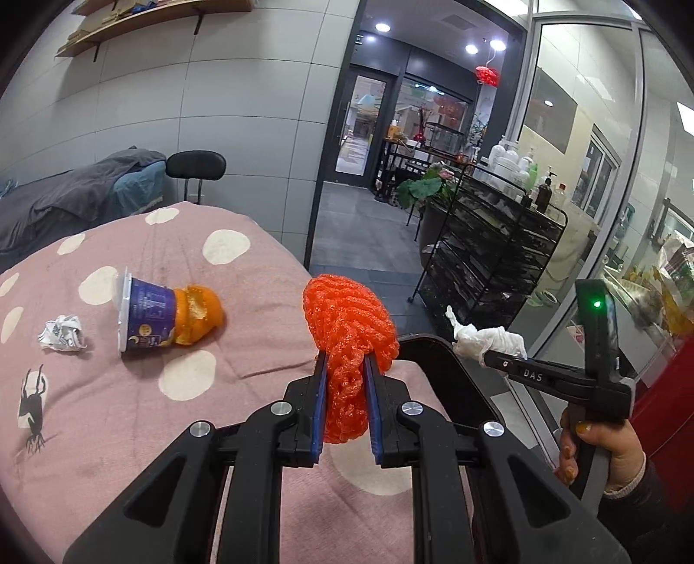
<question>Estimate the camera's range to point 173,231. Roughly is fine. Tell me briefly.</question>
<answer>Estimated at 34 centimeters.</answer>
<question>Need the closer of point 190,121 and point 387,334 to the camera. Tell me briefly.</question>
<answer>Point 387,334, it seems.</answer>
<question>How far away from the viewer does point 156,352 sit? Roughly is fine. Tell me briefly.</question>
<answer>Approximately 23 centimeters.</answer>
